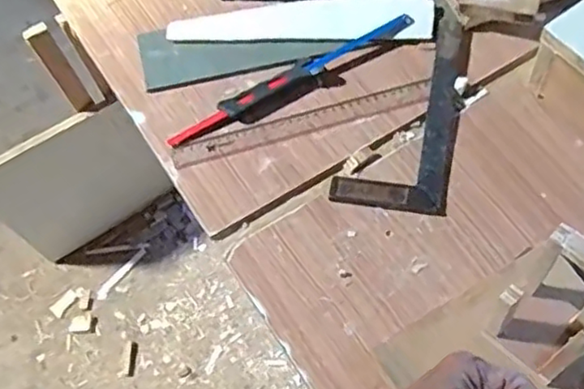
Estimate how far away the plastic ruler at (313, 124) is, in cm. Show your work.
Endpoints: (171, 157), (429, 88)
Actual span ≈ 29.3 cm
Span in the image = √((429 - 171)² + (157 - 88)²) = 267 px
Focal length ≈ 620 px
Distance = focal length · actual span / span in the image = 620 · 29.3 / 267 = 68.0 cm
